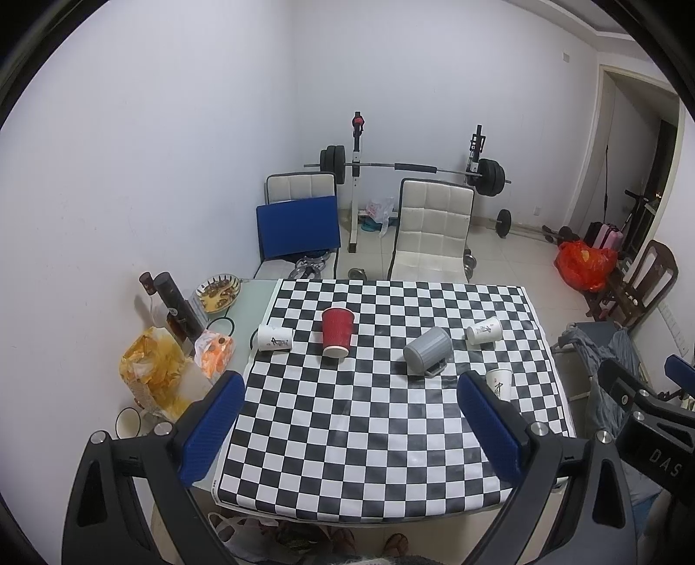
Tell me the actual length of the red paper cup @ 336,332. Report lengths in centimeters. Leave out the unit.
13.3
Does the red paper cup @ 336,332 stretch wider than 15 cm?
no
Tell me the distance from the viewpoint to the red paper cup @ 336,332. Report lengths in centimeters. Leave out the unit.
66.5
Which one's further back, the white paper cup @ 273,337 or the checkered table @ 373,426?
white paper cup
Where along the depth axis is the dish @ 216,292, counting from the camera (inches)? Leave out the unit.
33.3
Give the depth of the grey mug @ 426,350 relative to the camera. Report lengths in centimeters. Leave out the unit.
60.7
